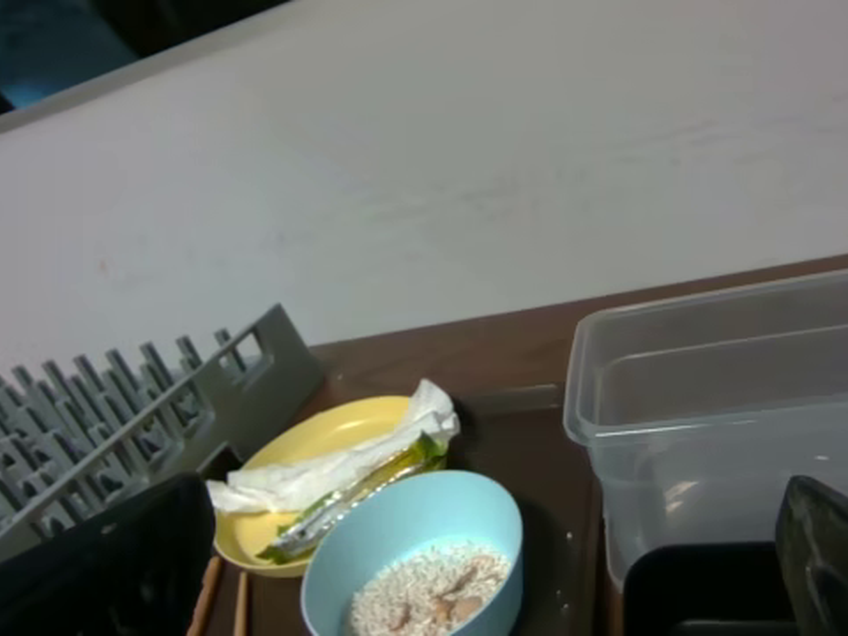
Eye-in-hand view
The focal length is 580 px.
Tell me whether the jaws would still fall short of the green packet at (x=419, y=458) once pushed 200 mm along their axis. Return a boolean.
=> true
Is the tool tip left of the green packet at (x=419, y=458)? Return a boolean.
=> false
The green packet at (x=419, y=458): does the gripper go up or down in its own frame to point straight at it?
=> down
